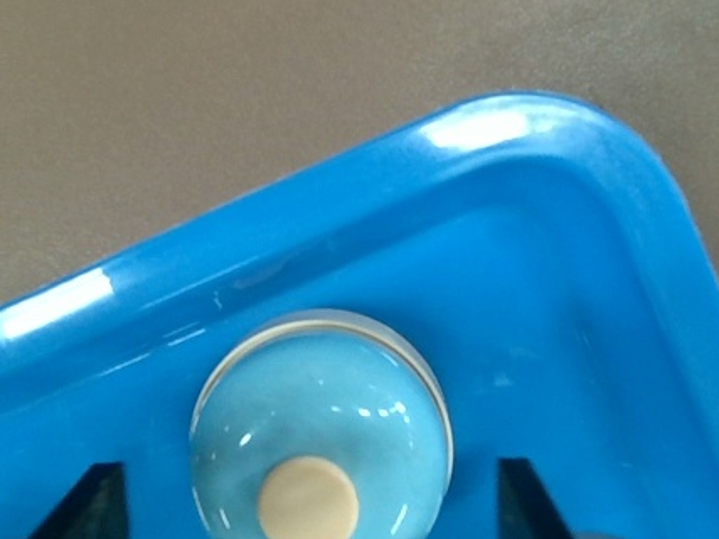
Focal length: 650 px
Camera distance of the point at (64, 373) in cm? Format: JSON
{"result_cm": 16.0}
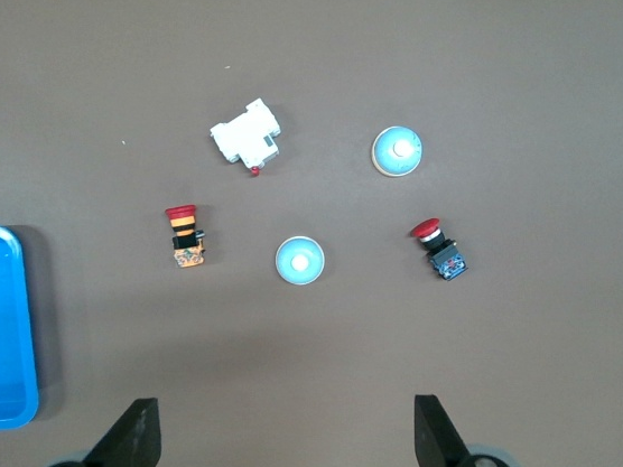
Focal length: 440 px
Camera distance of the point at (622, 129) in cm? Format: JSON
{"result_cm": 57.5}
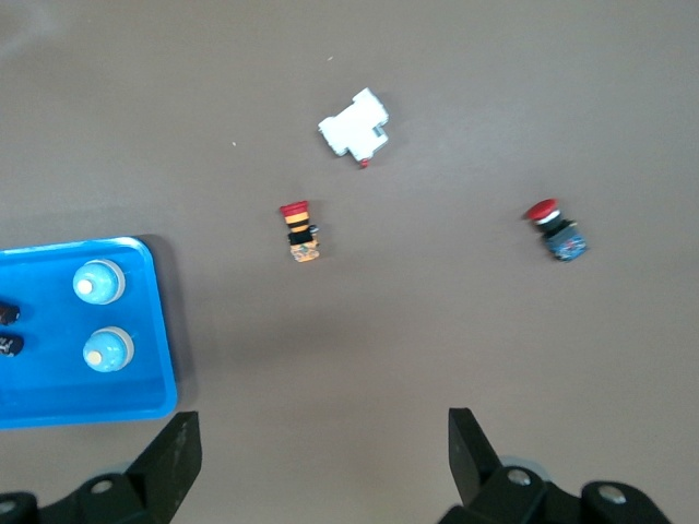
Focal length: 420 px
Camera distance of the point at (209, 412) in cm? Format: JSON
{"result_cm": 62.7}
